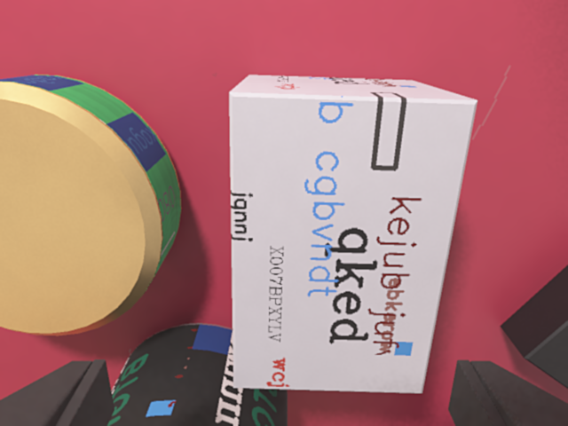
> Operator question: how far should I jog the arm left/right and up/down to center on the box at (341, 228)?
0.015 metres right and 0.022 metres up to line up with the box at (341, 228).
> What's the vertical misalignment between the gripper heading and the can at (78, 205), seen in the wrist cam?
0.020 metres up in the tool frame.
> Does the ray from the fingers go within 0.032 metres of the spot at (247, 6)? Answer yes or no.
no
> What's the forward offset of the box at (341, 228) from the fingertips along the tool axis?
Something like 0.029 metres.
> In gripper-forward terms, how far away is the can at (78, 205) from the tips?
Roughly 0.052 metres ahead of the tips.
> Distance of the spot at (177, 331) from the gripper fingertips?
Distance is 0.099 metres.
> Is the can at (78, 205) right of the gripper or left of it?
I'd say left.
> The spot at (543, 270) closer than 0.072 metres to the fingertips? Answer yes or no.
no
